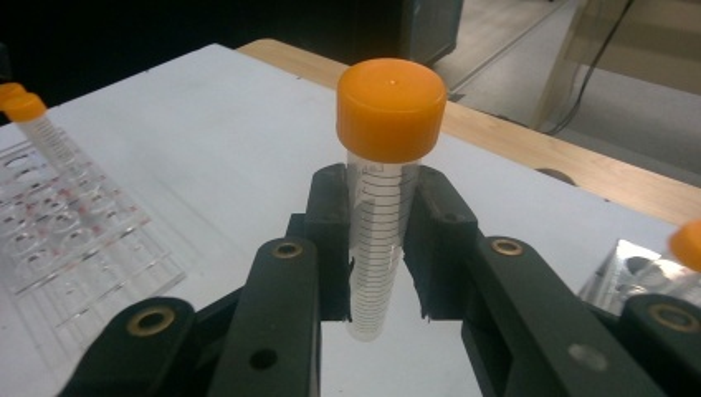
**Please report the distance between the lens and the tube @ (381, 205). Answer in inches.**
3.1

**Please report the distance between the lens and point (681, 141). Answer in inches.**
59.9

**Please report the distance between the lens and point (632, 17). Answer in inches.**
43.1

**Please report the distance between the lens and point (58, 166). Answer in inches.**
10.7

